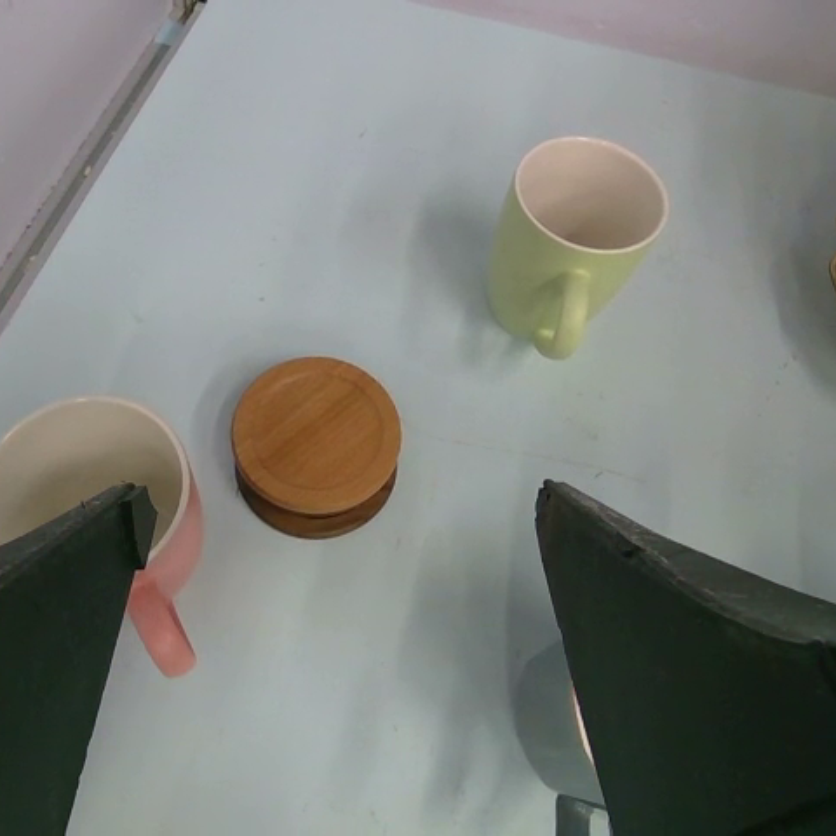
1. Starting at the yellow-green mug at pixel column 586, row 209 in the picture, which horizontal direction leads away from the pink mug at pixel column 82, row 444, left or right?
Right.
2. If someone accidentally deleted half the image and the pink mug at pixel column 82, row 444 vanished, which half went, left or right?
Left.
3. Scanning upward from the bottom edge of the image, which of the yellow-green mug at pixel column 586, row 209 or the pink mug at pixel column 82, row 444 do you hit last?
The yellow-green mug.
